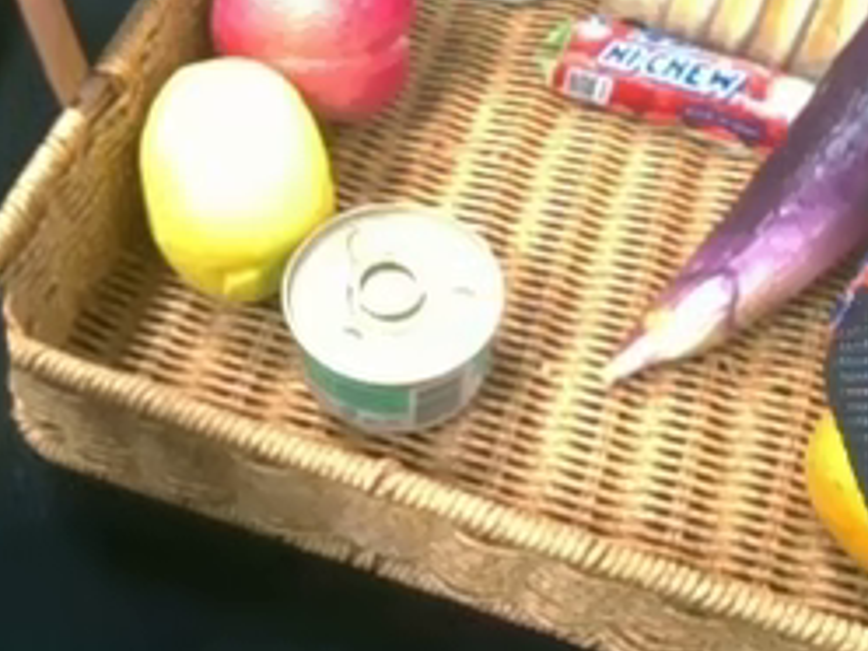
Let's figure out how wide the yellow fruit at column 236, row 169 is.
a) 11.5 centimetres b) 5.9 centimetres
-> b
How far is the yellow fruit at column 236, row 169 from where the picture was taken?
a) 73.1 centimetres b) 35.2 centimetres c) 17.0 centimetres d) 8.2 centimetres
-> b
